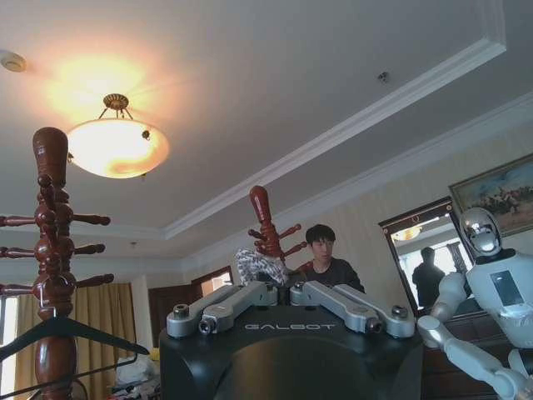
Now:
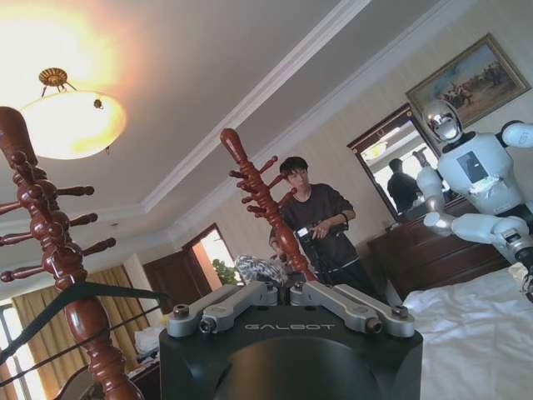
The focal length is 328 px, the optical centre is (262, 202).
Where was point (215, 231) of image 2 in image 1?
[227, 273]
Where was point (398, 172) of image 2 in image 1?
[427, 261]
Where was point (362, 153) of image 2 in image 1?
[393, 234]
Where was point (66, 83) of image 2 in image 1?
[125, 109]
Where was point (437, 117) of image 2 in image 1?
[475, 226]
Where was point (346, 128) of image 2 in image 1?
[380, 206]
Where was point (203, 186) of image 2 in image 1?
[227, 227]
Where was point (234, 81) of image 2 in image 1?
[280, 138]
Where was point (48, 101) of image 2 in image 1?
[103, 124]
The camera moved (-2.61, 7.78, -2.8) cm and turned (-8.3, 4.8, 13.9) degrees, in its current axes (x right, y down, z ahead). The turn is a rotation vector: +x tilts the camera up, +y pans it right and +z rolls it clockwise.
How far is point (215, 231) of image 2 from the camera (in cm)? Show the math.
Same point in image 1: (227, 273)
Lens distortion: small
Corrected for the turn = (227, 273) rotated by (8.3, -4.8, -13.9) degrees = (212, 235)
Shift in y = 235 - 231 = 4 px, too small to triangulate
Estimated depth: about 512.7 cm
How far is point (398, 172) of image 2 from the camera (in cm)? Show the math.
Same point in image 1: (427, 261)
Lens distortion: small
Corrected for the turn = (427, 261) rotated by (8.3, -4.8, -13.9) degrees = (396, 176)
Shift in y = 176 - 172 = 4 px, too small to triangulate
Estimated depth: about 340.6 cm
